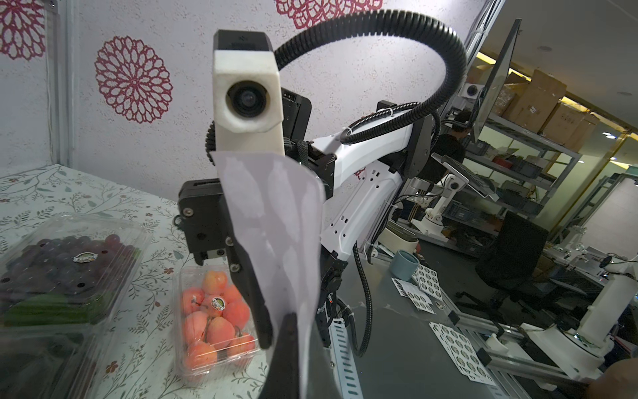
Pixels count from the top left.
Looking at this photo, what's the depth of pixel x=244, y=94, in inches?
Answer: 4.1 inches
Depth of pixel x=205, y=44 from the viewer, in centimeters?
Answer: 59.6 centimeters
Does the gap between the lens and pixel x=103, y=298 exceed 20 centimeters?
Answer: yep
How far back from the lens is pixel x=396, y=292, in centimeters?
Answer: 68.2 centimeters
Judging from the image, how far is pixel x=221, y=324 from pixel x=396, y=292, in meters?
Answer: 0.539 meters
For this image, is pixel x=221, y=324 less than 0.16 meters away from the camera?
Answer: nope
